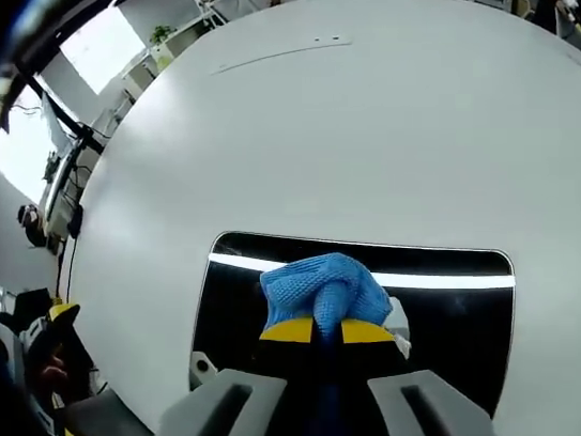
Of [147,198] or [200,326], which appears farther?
[147,198]

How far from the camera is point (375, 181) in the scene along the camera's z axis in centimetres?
16.5

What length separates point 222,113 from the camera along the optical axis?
0.936 feet

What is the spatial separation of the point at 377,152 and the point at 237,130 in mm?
166

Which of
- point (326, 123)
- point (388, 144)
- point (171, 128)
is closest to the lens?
point (388, 144)

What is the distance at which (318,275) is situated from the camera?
106 millimetres

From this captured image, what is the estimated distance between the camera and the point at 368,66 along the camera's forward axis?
233 mm

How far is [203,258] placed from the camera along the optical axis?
0.193m

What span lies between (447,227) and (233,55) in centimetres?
52.9

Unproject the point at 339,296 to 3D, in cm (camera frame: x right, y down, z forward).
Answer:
(2.3, 3.8, 10.2)

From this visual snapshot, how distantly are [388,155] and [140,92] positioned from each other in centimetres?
482.0

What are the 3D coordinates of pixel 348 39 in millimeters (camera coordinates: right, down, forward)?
(89, -309, 286)

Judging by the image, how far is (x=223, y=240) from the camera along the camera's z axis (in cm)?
18.6

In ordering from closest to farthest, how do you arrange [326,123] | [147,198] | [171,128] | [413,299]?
[413,299], [326,123], [147,198], [171,128]

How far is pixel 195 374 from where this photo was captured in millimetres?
146

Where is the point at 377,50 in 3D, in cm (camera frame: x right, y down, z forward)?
(12.1, -25.0, 24.7)

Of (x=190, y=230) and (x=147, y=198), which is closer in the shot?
(x=190, y=230)

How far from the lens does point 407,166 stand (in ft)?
0.525

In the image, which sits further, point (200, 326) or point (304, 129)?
point (304, 129)

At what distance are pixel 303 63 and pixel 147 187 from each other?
0.295 metres

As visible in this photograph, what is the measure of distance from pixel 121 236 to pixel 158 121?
9.97 inches

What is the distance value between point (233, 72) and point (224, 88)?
0.187 ft

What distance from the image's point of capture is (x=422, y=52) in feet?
0.721
